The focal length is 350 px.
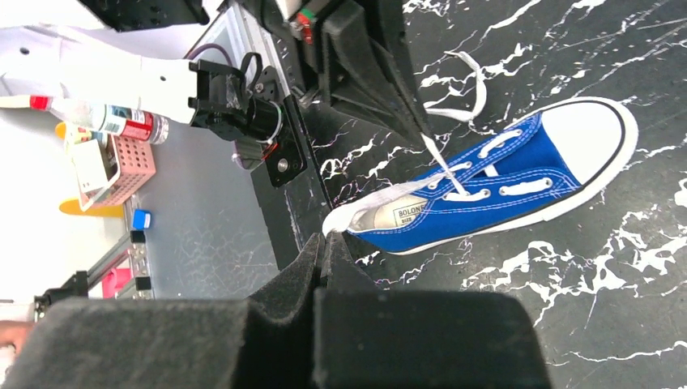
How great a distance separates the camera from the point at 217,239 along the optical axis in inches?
24.39

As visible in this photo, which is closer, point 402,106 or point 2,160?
point 402,106

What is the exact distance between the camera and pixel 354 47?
19.7 cm

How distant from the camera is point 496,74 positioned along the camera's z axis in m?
0.362

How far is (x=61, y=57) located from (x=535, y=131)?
0.460 meters

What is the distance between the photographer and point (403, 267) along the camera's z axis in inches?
15.77

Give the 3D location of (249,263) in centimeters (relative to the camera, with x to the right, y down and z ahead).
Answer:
(-15.2, 10.5, 56.0)

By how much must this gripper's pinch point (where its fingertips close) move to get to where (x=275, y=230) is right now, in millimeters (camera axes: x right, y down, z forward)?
(-97, 31, 382)

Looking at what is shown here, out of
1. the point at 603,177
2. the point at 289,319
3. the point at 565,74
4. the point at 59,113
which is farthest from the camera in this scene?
the point at 59,113

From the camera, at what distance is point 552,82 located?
0.330 metres

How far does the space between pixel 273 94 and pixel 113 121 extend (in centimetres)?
35.9

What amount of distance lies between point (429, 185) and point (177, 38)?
2.266 ft

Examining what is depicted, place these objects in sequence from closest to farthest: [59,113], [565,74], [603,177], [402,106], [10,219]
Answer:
[402,106] → [603,177] → [565,74] → [59,113] → [10,219]

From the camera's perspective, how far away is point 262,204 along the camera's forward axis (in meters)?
0.555

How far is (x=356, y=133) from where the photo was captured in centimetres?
46.1

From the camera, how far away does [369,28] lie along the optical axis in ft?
0.686

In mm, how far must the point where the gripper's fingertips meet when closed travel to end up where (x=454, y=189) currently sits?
193

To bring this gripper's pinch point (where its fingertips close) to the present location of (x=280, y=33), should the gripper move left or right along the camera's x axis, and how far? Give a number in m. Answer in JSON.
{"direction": "left", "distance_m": 0.033}

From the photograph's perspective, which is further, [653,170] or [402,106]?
[653,170]

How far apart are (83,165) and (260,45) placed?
495 mm

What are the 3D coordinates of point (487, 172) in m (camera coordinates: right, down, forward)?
(0.124, -0.023, 0.304)

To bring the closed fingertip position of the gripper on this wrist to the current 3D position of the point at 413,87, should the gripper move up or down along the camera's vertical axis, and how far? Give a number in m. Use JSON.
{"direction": "up", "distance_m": 0.093}

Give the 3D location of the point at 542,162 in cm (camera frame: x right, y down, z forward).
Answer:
(16.6, -3.0, 29.1)

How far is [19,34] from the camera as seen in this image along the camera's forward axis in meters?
0.335

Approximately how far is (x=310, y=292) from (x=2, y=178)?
7.942 feet

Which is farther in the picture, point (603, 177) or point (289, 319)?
point (603, 177)

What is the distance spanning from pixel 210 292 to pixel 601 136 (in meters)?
0.597
